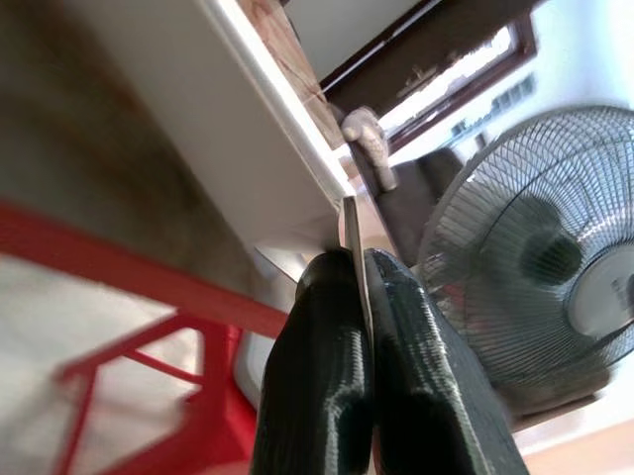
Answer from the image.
Work out how far the spot at (x=481, y=324) is from the camera's viewpoint.
about 47.2 centimeters
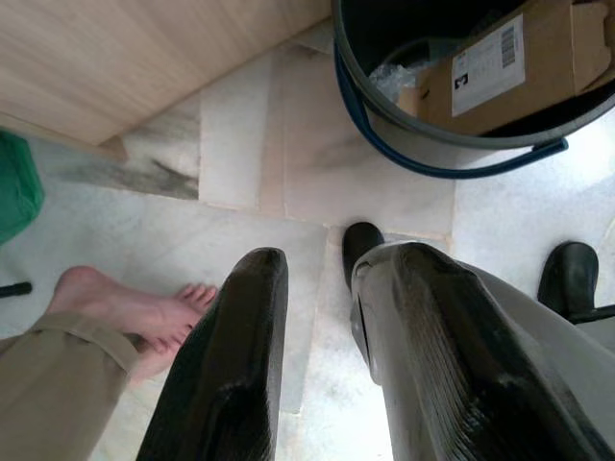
Work out how far the spot at (x=235, y=125) is from the camera's viewpoint.
about 67.9 centimeters
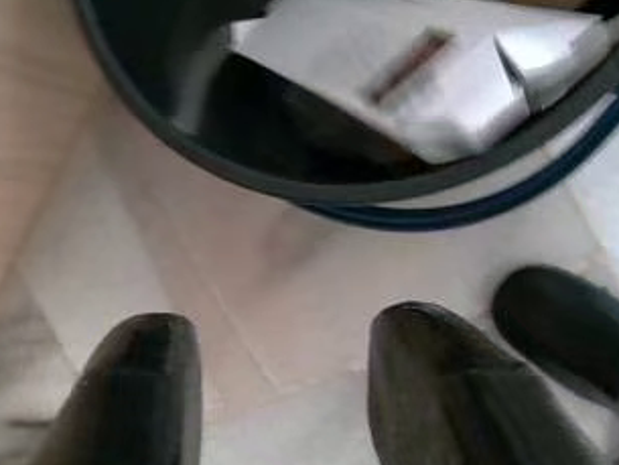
Work out how far the spot at (x=382, y=419) is from the camera's viewpoint.
about 9.8 centimeters
